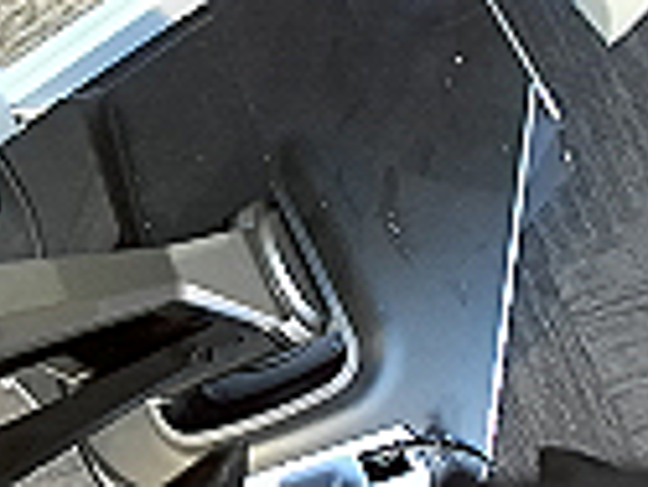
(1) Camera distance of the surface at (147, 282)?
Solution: about 239 millimetres
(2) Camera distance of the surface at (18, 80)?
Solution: about 769 millimetres
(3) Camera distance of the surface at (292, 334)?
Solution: about 360 millimetres
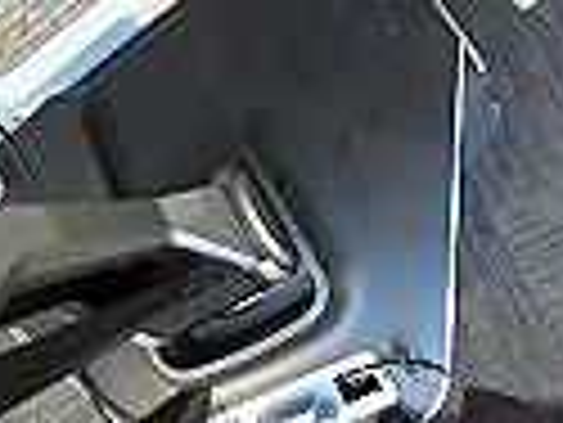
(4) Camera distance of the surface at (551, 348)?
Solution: about 638 millimetres
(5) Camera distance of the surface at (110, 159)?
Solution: about 527 millimetres
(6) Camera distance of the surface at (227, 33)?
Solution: about 458 millimetres
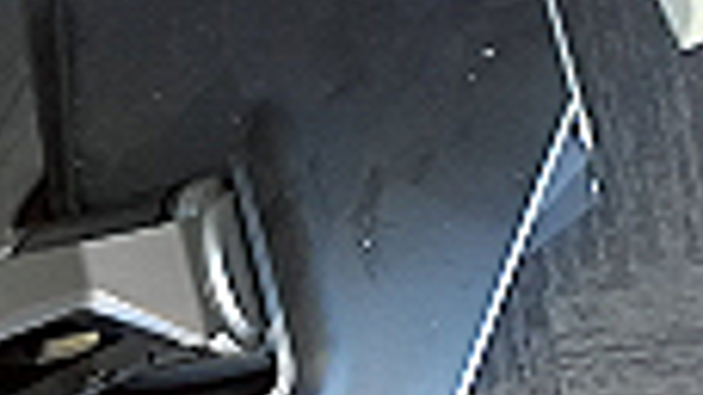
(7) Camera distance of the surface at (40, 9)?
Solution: about 498 millimetres
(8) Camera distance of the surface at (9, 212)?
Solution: about 463 millimetres
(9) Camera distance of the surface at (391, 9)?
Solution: about 411 millimetres
